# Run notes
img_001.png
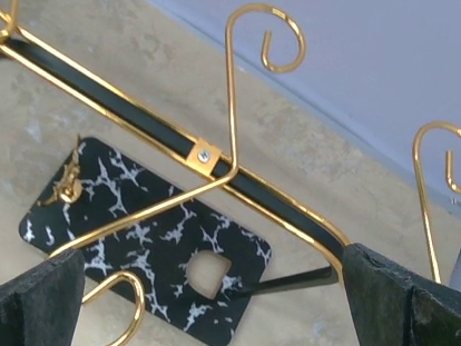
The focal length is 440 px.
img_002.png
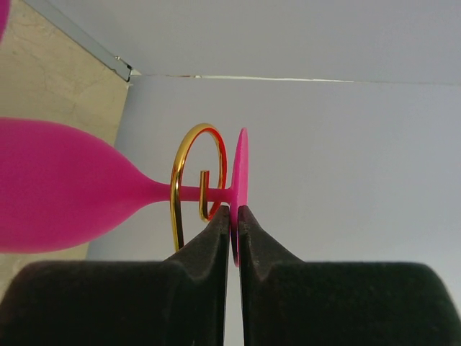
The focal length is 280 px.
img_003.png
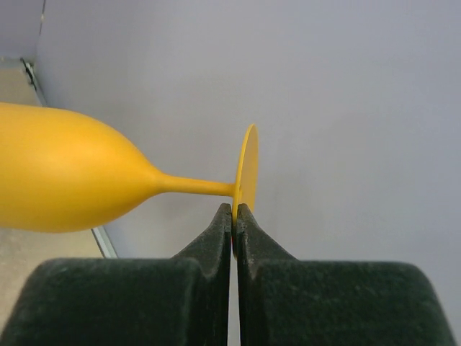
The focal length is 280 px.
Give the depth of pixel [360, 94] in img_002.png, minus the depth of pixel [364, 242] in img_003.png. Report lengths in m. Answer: 0.162 m
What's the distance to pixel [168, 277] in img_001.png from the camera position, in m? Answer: 0.481 m
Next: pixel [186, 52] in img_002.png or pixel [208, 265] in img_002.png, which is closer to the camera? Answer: Pixel [208, 265] in img_002.png
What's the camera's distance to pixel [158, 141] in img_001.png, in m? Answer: 0.248 m
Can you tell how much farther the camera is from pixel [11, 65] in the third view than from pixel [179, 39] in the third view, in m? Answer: 0.262 m
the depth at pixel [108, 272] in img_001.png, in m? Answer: 0.463 m
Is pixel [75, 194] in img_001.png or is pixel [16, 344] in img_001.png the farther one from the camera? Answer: Pixel [75, 194] in img_001.png
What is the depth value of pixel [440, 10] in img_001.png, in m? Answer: 0.459 m
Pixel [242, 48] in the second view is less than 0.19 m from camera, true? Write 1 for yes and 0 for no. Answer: 0
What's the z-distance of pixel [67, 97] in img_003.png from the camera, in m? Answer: 0.535 m
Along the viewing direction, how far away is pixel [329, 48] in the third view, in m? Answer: 0.235 m
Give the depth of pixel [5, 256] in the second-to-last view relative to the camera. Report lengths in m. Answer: 0.332 m
